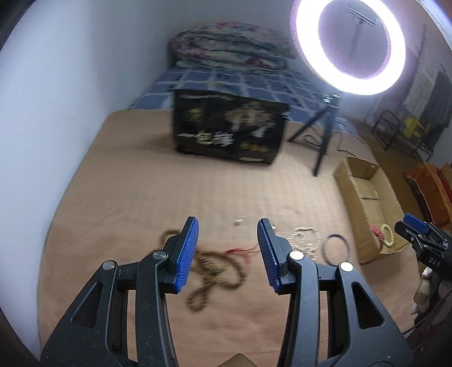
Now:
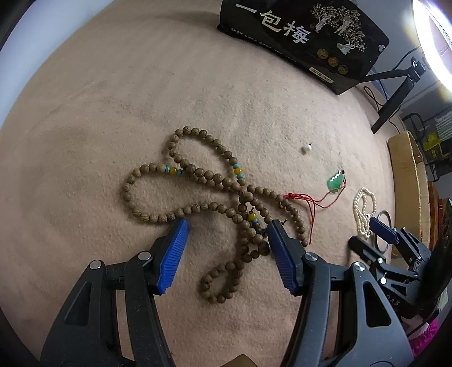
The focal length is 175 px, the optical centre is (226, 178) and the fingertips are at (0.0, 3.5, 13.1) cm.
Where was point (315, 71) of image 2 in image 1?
[245, 158]
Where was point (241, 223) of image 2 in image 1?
[201, 271]
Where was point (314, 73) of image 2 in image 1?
[245, 160]
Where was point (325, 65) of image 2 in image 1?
[251, 151]
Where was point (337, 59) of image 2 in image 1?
[256, 144]
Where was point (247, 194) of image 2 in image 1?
[201, 257]
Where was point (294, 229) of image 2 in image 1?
[236, 269]
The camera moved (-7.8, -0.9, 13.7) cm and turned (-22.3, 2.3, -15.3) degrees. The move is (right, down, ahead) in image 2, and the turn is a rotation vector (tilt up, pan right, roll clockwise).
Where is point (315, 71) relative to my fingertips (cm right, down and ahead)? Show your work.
Same point in image 1: (245, 158)
Lens distortion: too large to triangulate
Depth by eye: about 20.1 cm
Right of the camera: about 13.5 cm
Down from the camera: about -16.3 cm
From the fingertips = (right, down, depth) - fingertips = (13.5, -16.3, 20.1) - (0.0, 3.5, 13.1) = (13.5, -19.8, 7.0) cm
Between the fingers? no
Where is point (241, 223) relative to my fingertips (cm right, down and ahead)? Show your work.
Same point in image 1: (201, 271)
Lens distortion: too large to triangulate
Depth by eye: about 12.4 cm
Right of the camera = (x - centre x) * depth / focal length = (241 - 226) * 12.4 / 175 = 1.1 cm
Down from the camera = (y - centre y) * depth / focal length = (223 - 178) * 12.4 / 175 = 3.2 cm
From the fingertips = (right, down, depth) - fingertips = (1.1, 3.2, 12.4) - (0.0, 3.5, 13.1) = (1.1, -0.3, -0.7) cm
Between the fingers? yes
